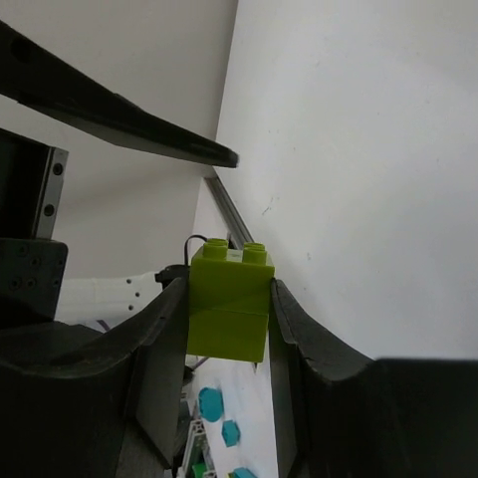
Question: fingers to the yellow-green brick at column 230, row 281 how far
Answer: Approximately 0.1 in.

